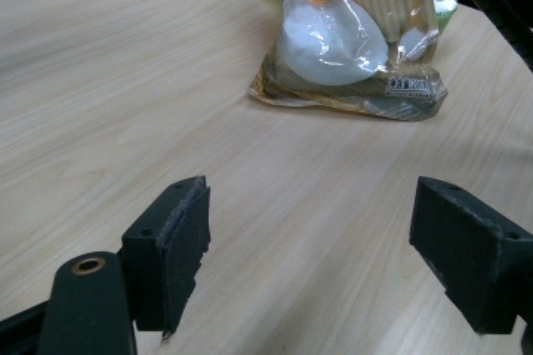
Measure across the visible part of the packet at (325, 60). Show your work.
Real span: about 13.3 cm
Edge pixels: (264, 60), (431, 60)
Span in the image = 431 - 264 = 167 px
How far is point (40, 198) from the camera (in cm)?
17.3
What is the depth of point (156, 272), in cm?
7.0
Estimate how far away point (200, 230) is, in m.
0.095
